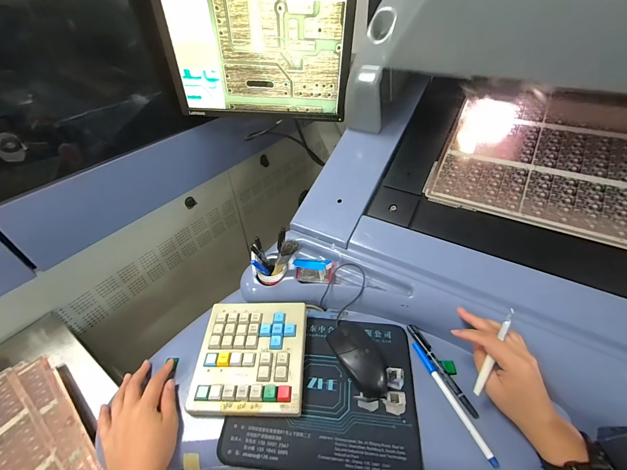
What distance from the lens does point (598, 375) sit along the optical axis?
372 mm

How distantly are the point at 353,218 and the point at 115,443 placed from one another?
47.6 cm

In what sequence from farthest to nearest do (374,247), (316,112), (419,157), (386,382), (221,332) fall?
(316,112) → (419,157) → (374,247) → (221,332) → (386,382)

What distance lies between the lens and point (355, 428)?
377mm

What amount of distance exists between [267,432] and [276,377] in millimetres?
65

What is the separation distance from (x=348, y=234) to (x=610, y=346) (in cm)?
38.6

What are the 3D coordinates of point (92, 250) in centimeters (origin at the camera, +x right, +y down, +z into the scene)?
(-61.6, 4.2, 79.0)

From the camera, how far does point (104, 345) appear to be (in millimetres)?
811

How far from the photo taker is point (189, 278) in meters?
0.985

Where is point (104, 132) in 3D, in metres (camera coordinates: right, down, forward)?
(-0.698, -0.343, 0.941)

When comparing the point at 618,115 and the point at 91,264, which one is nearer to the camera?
the point at 618,115

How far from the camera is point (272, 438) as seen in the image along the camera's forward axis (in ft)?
1.228

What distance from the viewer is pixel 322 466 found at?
0.359 metres

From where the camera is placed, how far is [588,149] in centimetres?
50.0

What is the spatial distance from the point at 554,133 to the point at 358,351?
53.6 cm

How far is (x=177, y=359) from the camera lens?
466mm

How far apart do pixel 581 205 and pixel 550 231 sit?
0.236ft

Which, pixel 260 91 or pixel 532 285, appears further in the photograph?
pixel 260 91

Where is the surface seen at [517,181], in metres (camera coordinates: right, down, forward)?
(0.358, -0.094, 0.498)

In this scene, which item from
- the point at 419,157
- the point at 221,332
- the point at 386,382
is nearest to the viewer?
the point at 386,382

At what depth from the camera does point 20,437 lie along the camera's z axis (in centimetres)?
44.6

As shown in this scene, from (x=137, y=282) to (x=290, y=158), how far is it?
740mm

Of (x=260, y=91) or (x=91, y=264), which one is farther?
(x=91, y=264)
